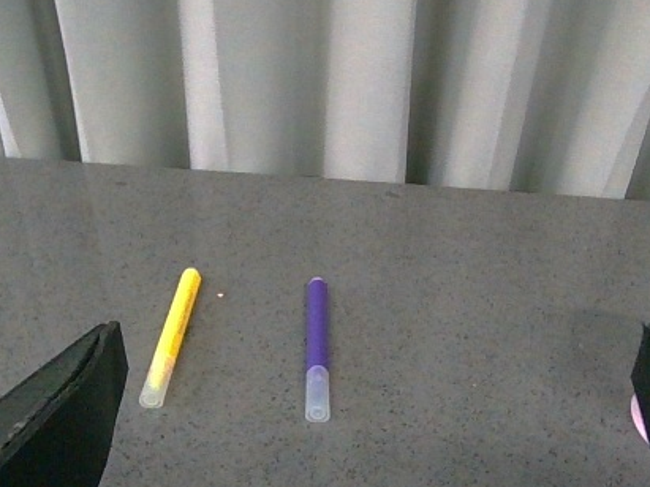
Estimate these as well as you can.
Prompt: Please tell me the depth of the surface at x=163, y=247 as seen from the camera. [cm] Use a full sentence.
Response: The z-distance from the camera to the surface at x=163, y=247 is 55.9 centimetres.

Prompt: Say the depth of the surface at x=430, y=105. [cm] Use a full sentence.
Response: In this image, the depth of the surface at x=430, y=105 is roughly 66.1 centimetres.

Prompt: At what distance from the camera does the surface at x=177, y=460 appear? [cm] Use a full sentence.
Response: The camera sees the surface at x=177, y=460 at a depth of 37.5 centimetres.

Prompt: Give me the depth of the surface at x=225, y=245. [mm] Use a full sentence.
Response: Along the camera's viewing axis, the surface at x=225, y=245 is 563 millimetres out.

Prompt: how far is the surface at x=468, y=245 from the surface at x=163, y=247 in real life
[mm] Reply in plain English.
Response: Straight-line distance, the surface at x=163, y=247 to the surface at x=468, y=245: 276 millimetres.

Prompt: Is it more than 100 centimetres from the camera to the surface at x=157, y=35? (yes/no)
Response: no

